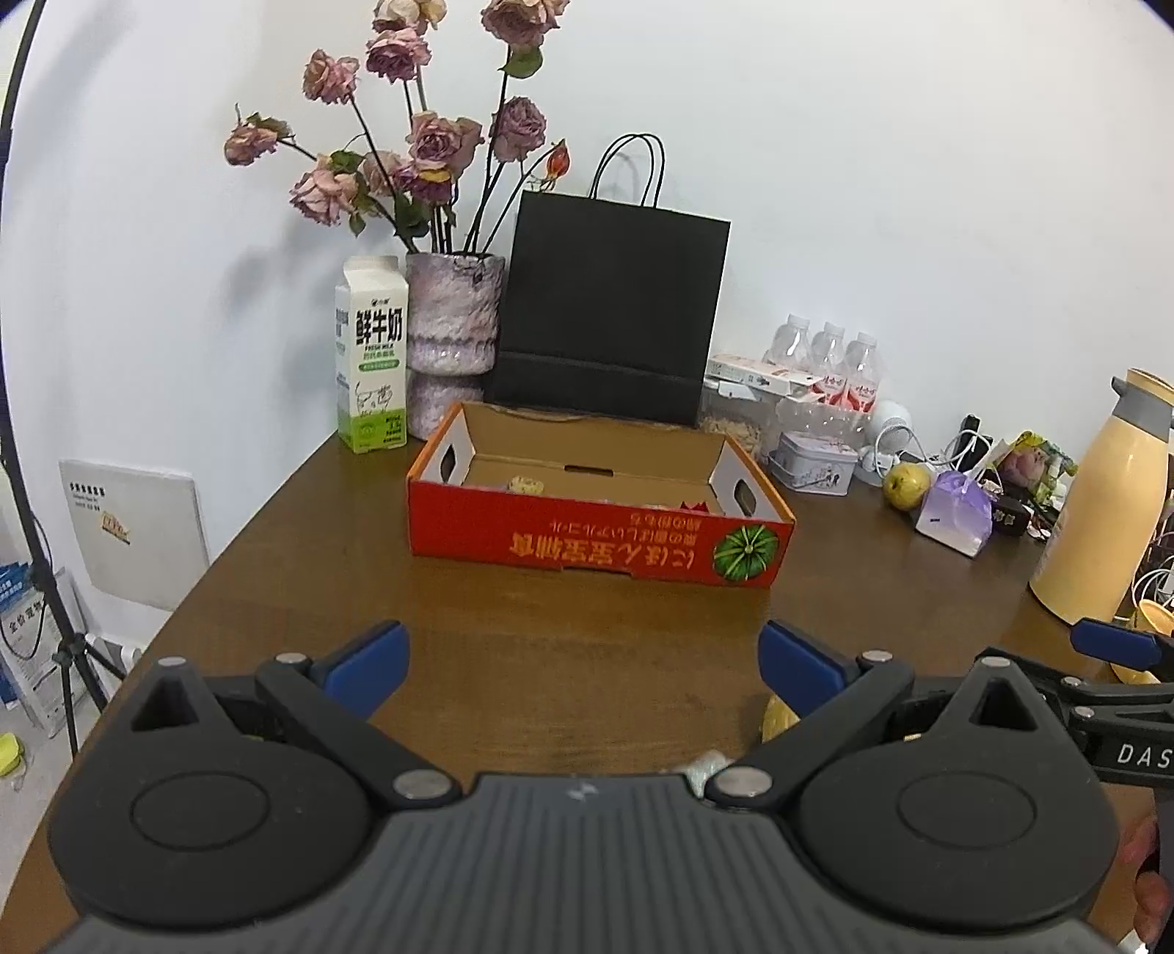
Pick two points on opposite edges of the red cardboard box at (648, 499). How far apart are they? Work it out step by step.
Actual size ≈ 33.4 cm
Opposite edges: (406, 475), (795, 514)
Apparent size = √((795 − 406)² + (514 − 475)²) = 391 px
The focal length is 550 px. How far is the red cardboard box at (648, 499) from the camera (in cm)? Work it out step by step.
Distance from the camera = focal length × actual size / apparent size = 550 × 33.4 / 391 = 47.0 cm
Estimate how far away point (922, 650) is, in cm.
40.9
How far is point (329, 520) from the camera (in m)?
0.48
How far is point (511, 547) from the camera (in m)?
0.45
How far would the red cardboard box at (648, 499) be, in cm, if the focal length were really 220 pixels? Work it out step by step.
Distance from the camera = focal length × actual size / apparent size = 220 × 33.4 / 391 = 18.8 cm
